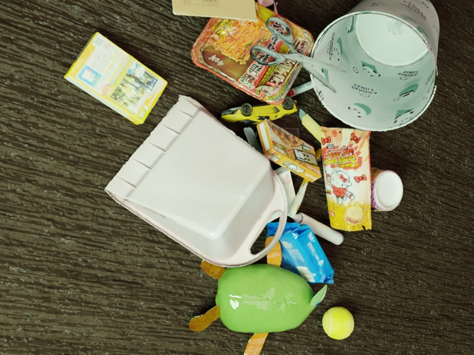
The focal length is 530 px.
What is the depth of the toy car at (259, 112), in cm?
98.9
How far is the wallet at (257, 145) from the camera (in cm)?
103.6
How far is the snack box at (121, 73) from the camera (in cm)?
86.2
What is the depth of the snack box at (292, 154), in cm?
99.4
